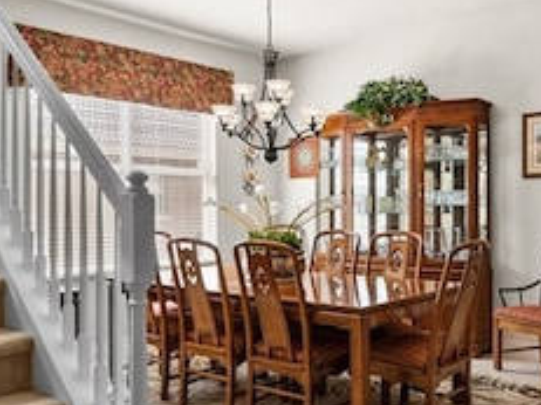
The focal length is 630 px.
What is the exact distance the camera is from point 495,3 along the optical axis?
15.7 feet

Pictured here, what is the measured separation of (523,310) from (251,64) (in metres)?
3.60

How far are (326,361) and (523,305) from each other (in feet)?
6.85

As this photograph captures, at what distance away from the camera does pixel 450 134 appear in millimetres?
4885

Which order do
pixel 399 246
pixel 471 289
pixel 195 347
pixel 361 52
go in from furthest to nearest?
pixel 361 52 → pixel 399 246 → pixel 195 347 → pixel 471 289

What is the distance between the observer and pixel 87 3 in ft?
16.4

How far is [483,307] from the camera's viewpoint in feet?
15.1

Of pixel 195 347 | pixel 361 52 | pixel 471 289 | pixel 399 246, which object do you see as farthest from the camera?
pixel 361 52

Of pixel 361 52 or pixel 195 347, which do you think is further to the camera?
pixel 361 52

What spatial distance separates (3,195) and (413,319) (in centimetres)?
238

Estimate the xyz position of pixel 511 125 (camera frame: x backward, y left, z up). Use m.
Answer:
(-4.80, -1.93, 0.61)

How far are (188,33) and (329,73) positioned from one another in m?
1.36

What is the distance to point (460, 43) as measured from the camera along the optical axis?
5087 mm

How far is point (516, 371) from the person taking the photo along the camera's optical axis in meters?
4.25

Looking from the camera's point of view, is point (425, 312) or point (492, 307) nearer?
point (425, 312)

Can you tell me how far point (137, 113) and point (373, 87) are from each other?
6.78 ft

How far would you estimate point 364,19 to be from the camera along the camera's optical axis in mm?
5236

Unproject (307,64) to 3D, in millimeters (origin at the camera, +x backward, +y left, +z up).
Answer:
(-6271, -412, 1378)

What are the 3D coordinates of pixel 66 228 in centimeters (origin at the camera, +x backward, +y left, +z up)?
(-214, 65, -9)

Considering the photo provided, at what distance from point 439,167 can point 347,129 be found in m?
0.86

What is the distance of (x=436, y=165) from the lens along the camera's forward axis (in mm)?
4940

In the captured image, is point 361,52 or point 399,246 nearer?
point 399,246

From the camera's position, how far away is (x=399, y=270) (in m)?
4.54
